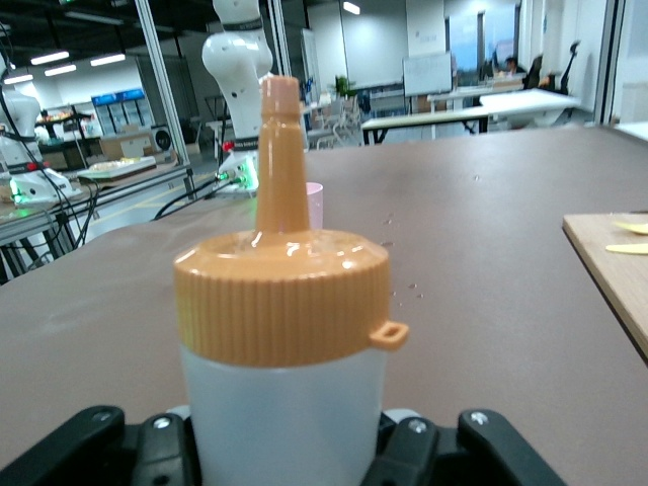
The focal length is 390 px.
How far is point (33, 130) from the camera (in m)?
1.452
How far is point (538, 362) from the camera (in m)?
0.327
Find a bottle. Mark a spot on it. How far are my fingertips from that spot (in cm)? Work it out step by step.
Where the fingertips would meet: at (300, 387), depth ≈ 16.4 cm
Bottle: at (289, 334), depth ≈ 7.3 cm
Forward = object depth - fingertip depth = 7.3 - 16.4 = -9.1 cm
Right of the fingertips ≈ 0.4 cm
Down from the fingertips ≈ -4.3 cm
Straight-line distance = √(forward² + right² + down²) = √((-9.1)² + 0.4² + (-4.3)²) = 10.1 cm
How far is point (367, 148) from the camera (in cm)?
153.3
